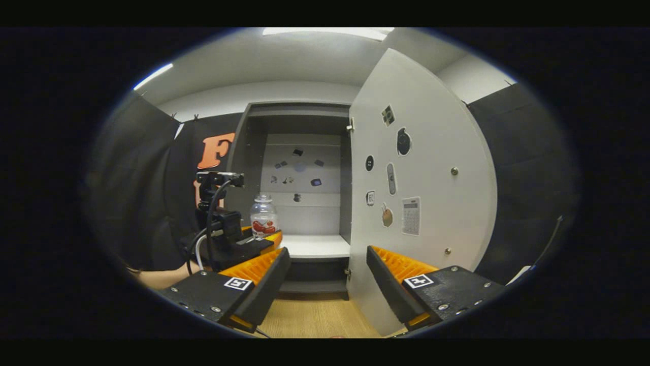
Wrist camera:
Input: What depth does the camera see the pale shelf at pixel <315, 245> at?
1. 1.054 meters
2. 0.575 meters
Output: 2. 0.575 meters
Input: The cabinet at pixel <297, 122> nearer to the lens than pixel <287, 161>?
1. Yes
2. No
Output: 1. Yes
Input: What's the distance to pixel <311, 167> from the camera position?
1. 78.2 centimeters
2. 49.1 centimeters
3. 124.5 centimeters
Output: 1. 78.2 centimeters
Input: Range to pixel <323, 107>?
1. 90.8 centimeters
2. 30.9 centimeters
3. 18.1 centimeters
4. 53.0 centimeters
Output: 4. 53.0 centimeters
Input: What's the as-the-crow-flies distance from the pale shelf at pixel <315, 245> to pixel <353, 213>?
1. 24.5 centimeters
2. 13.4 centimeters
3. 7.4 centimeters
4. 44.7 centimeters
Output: 1. 24.5 centimeters
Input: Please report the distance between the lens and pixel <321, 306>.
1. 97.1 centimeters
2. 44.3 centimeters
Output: 2. 44.3 centimeters
